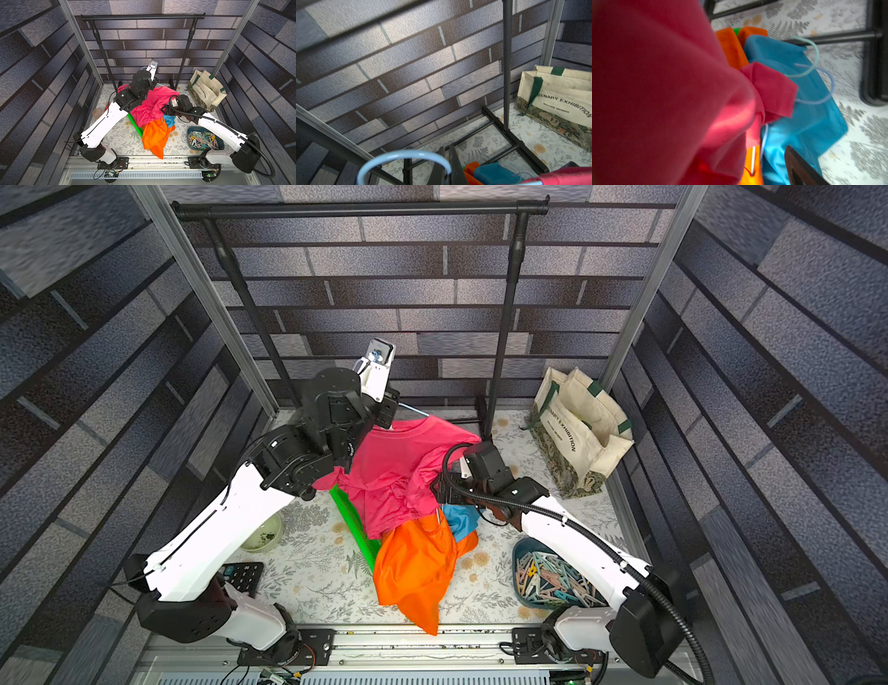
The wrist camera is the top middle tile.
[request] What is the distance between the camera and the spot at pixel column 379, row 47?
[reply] 404 mm.
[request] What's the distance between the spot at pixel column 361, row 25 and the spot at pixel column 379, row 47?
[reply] 77 mm.
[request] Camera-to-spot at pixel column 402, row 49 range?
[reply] 429 mm.
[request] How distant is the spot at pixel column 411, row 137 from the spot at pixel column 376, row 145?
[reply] 196 mm.
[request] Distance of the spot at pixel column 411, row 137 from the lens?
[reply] 659 mm.
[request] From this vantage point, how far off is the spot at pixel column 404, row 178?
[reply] 517 mm.
